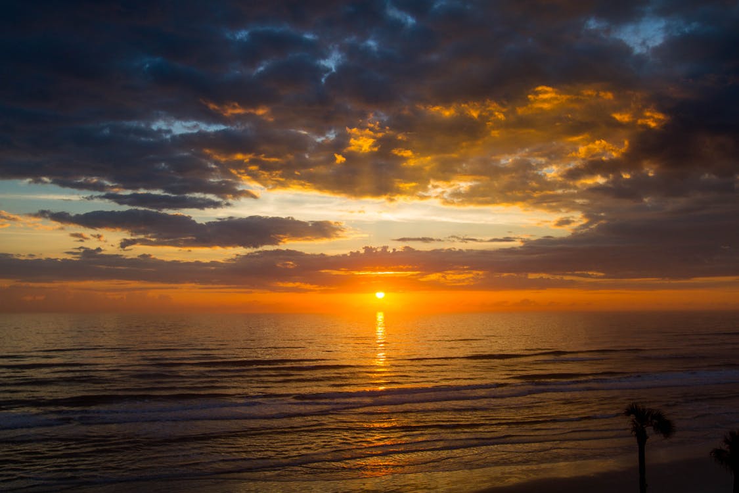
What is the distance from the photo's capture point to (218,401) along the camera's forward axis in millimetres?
35656

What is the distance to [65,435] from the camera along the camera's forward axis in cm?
2686

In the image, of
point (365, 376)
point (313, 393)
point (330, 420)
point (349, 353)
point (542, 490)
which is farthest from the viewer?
point (349, 353)

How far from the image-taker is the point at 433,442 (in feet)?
83.4

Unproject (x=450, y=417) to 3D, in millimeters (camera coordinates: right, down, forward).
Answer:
(5147, 10902, 30625)

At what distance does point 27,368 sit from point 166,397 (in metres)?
23.9

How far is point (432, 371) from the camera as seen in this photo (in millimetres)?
50188

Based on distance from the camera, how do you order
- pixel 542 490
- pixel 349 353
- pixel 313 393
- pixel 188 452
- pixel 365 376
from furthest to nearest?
1. pixel 349 353
2. pixel 365 376
3. pixel 313 393
4. pixel 188 452
5. pixel 542 490

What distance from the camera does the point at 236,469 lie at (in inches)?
849

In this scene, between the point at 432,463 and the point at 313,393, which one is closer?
the point at 432,463

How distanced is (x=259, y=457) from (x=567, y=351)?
58.4 metres

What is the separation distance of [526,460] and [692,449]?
900cm

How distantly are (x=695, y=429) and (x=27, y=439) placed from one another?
37.0 meters

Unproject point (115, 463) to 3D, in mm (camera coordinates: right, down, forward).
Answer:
(-11753, 10033, 22281)

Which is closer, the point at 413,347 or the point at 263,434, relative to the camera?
the point at 263,434

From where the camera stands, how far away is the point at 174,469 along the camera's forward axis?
70.5 ft

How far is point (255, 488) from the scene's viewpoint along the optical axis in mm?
19234

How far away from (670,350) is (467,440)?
181 ft

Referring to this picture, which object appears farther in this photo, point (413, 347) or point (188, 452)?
point (413, 347)

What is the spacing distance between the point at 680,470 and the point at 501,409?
12.3 meters

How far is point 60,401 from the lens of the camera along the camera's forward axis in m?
35.2

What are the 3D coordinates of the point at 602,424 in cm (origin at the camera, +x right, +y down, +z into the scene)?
(1379, 1053, 2850)

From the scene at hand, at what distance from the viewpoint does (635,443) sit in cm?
2489
